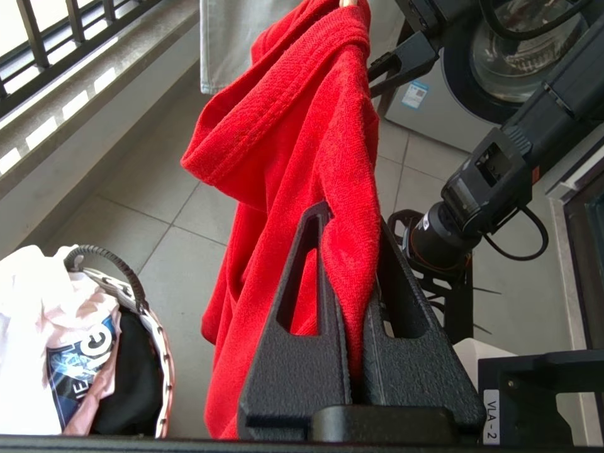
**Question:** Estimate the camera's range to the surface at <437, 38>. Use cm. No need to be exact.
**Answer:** It's roughly 35 centimetres from the lens.

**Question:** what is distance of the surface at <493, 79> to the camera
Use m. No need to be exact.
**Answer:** Estimated at 1.11 metres.

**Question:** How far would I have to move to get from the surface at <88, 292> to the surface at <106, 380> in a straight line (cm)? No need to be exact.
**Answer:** They're about 16 centimetres apart.

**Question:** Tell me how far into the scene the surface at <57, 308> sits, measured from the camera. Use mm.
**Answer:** Maybe 706 millimetres.

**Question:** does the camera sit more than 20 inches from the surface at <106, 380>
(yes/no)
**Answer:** Yes.

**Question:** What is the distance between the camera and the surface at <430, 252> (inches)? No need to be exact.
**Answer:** 24 inches or so.

